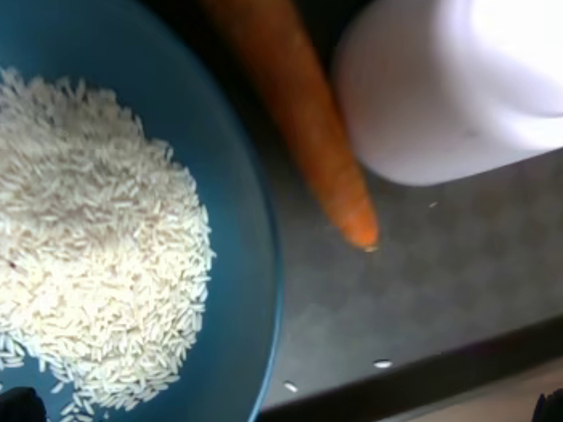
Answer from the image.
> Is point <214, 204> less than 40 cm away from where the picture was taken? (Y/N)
Y.
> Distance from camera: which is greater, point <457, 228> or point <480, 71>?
Point <457, 228>.
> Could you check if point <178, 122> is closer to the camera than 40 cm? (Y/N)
Y.
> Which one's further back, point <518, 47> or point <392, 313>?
Point <392, 313>.
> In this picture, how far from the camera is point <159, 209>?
Approximately 18.8 cm.
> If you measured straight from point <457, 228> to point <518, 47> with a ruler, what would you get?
Approximately 10.1 cm.
